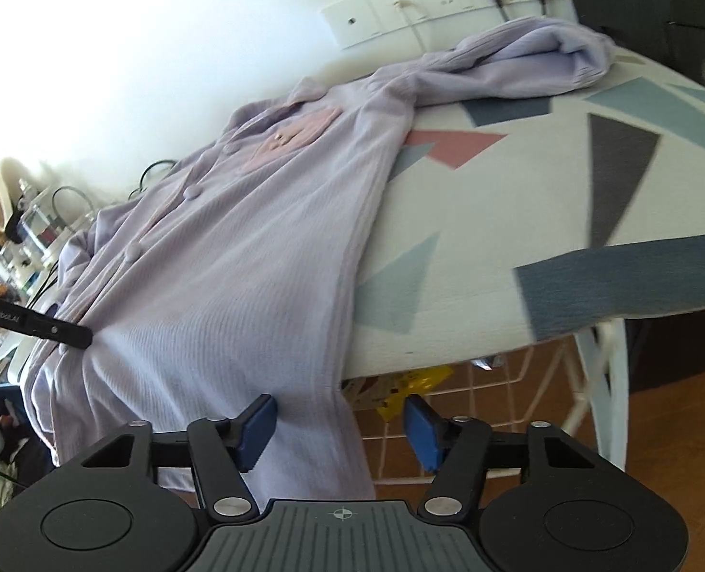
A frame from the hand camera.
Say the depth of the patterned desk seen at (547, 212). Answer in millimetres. Looks like 147 millimetres.
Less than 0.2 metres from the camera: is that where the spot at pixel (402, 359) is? Yes.
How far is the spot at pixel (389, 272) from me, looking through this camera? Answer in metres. I'd estimate 0.163 metres.
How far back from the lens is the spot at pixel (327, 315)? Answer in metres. Roughly 0.151 metres from the viewpoint.
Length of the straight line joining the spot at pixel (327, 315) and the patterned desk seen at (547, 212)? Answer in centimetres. approx 11.1 centimetres
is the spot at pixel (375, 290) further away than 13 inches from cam No.
